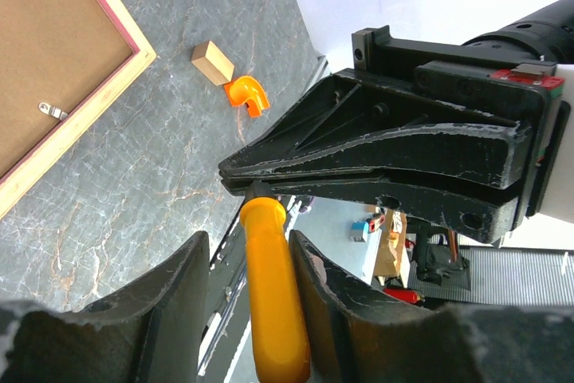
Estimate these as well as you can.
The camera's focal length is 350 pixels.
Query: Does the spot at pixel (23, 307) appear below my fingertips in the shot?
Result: yes
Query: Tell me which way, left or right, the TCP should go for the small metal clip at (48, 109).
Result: left
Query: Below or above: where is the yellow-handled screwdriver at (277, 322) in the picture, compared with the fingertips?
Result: below
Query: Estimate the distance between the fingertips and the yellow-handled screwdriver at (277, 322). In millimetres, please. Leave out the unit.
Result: 56
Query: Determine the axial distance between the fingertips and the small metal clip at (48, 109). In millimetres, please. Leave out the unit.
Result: 140
